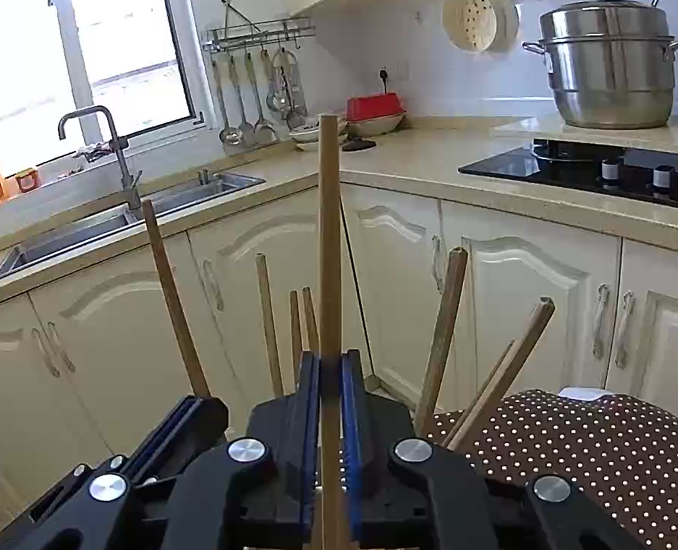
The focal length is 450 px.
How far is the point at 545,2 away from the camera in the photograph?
35.52 inches

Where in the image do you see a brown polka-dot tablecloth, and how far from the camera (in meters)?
(653,501), 0.245 meters

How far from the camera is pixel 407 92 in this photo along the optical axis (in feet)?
4.889

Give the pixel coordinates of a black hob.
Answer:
(653, 183)

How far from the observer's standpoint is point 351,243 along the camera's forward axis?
120.4cm

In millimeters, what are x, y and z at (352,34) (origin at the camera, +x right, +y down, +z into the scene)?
(59, -960, 1610)

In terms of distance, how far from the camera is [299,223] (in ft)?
3.762

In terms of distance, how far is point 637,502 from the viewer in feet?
0.825

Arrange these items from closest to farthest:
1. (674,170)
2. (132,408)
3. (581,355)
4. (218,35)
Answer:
(674,170), (581,355), (132,408), (218,35)

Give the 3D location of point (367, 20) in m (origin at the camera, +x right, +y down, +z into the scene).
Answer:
(0.111, -0.962, 1.504)

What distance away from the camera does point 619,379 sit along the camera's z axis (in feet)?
1.982

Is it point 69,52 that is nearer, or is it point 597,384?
point 597,384

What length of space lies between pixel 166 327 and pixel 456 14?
1179 millimetres

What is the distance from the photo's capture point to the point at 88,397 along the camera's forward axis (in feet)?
3.143

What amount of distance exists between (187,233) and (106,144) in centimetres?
55.2

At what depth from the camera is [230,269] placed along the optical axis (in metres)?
1.080

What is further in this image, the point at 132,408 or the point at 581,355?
the point at 132,408

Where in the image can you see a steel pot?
(610,60)

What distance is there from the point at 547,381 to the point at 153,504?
0.813 meters

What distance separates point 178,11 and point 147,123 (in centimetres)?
43.5

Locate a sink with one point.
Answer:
(71,243)
